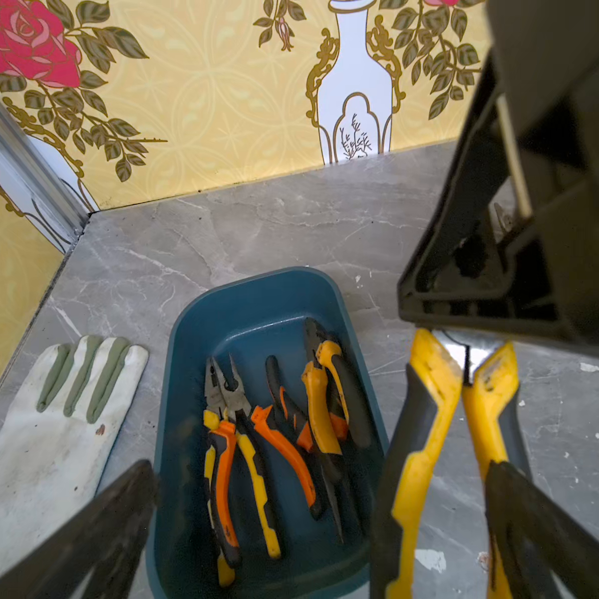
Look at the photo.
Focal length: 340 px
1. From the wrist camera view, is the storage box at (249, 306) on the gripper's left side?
Yes
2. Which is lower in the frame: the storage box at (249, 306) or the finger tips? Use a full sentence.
The finger tips are lower in the frame.
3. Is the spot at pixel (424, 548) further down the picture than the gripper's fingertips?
Yes.
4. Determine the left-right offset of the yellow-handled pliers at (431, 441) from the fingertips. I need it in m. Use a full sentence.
Measured left/right from the fingertips, the yellow-handled pliers at (431, 441) sits 0.033 metres to the right.
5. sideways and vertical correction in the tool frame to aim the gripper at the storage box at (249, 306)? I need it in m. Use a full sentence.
In gripper coordinates, pointing the fingers straight at the storage box at (249, 306) calls for a shift of 0.071 metres to the left and 0.088 metres down.
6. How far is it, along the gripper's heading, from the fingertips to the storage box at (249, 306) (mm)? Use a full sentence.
The approach depth from the fingertips to the storage box at (249, 306) is about 248 millimetres.
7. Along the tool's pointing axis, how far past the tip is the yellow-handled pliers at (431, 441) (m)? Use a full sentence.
The remaining forward travel before the fingers are even with the yellow-handled pliers at (431, 441) is 0.006 metres.
